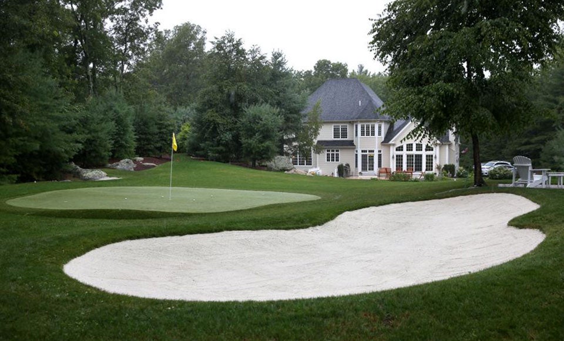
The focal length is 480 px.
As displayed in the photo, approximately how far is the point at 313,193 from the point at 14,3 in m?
20.5

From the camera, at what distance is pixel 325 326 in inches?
229

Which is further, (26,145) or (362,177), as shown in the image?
(362,177)

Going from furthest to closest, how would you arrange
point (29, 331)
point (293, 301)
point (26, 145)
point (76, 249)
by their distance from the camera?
point (26, 145) → point (76, 249) → point (293, 301) → point (29, 331)

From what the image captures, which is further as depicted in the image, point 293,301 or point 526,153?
point 526,153

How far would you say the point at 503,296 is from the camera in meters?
6.60

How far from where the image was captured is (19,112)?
24.1 metres

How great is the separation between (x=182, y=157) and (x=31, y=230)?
34750 millimetres

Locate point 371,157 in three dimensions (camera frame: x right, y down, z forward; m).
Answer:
(9.66, -1.37, 52.16)

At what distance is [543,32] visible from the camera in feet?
59.6

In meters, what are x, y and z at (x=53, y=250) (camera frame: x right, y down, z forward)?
(-4.58, 1.59, 9.61)

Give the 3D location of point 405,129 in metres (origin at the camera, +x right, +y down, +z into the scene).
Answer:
(12.81, -4.23, 49.78)

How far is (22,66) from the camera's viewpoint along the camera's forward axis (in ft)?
87.0

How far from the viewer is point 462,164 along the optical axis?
61000 millimetres

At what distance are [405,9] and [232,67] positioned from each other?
27343 mm

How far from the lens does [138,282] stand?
8.24 m

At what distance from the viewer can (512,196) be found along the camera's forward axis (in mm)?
16328

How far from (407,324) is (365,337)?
25.8 inches

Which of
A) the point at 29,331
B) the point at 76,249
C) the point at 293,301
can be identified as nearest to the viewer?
the point at 29,331

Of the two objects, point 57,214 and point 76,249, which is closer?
point 76,249

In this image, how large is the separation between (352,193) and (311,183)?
8.19m

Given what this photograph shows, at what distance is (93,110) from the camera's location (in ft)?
109

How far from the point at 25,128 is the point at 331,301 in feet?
74.0
